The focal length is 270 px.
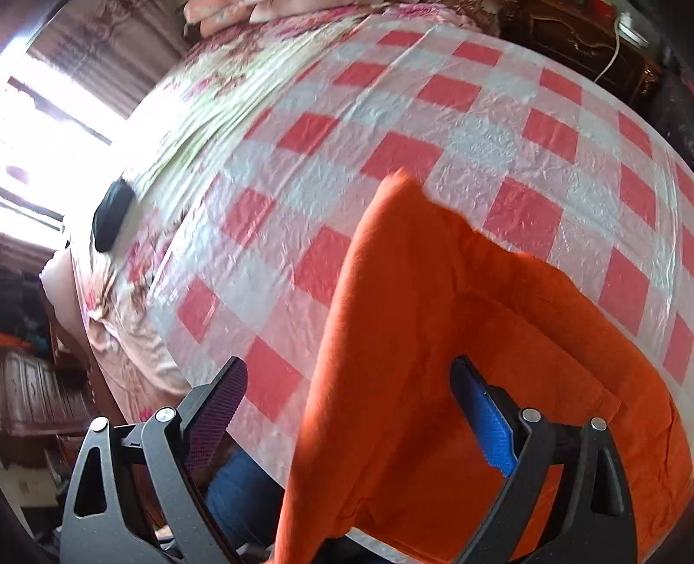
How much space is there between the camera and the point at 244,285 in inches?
9.32

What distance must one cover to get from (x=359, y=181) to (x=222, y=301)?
0.171 m

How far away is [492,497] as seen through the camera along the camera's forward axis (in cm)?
12.7

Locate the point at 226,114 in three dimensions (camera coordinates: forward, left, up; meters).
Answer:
(0.522, 0.310, 0.439)

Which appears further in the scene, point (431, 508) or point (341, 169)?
point (341, 169)

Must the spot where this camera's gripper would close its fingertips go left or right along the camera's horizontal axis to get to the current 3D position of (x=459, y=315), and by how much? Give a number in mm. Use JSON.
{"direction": "right", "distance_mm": 71}

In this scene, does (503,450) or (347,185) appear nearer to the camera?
(503,450)

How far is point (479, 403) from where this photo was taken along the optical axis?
0.276 feet

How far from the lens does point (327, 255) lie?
21.6 cm

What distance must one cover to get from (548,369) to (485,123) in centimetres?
21.6

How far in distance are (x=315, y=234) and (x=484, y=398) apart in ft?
0.597

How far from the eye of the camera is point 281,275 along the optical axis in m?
0.226

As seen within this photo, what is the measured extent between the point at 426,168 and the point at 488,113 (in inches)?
3.88

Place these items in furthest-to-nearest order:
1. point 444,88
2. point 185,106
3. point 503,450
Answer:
point 185,106 > point 444,88 > point 503,450

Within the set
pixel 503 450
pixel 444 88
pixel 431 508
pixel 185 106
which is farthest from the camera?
pixel 185 106

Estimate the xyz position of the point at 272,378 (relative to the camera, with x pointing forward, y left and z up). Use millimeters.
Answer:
(213, 65, -76)

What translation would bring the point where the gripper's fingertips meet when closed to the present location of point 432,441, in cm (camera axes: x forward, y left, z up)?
(2.4, -5.5, -6.7)

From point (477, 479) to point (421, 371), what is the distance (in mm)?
94

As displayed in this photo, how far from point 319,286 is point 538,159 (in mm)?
223

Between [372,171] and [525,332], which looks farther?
[372,171]

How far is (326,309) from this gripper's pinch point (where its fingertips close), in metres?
0.082

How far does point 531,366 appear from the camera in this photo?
0.463 feet

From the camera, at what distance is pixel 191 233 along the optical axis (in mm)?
280

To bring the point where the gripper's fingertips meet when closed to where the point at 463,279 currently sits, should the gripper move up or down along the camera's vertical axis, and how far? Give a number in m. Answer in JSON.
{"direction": "up", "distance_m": 0.042}

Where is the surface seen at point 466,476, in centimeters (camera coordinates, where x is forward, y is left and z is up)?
(13.9, -8.0, -12.9)

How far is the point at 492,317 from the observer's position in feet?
0.520

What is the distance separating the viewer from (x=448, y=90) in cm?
21.2
